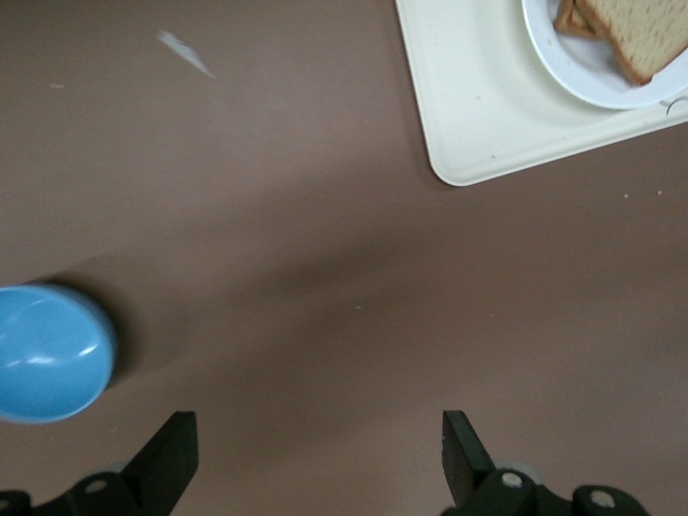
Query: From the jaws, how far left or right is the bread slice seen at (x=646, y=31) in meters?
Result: Best guess: 0.272 metres right.
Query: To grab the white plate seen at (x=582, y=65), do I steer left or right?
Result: Right!
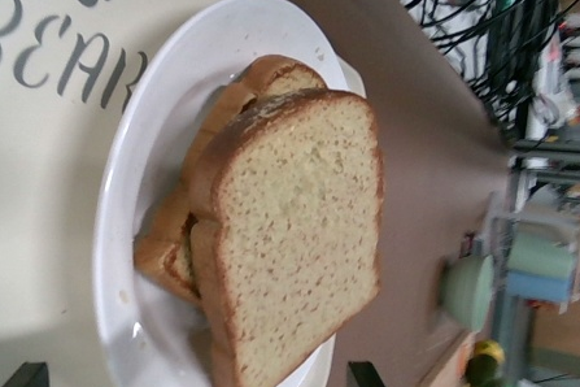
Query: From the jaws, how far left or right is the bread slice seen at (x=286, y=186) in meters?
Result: Best guess: 0.033 metres right.
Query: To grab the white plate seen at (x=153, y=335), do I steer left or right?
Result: Left!
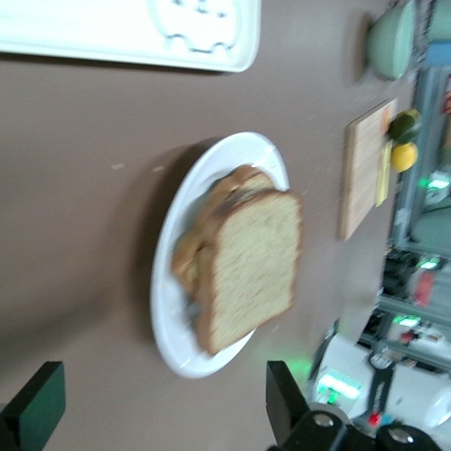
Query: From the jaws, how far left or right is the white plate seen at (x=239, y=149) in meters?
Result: Best guess: 0.053 metres right.
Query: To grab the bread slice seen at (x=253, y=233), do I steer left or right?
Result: Right!
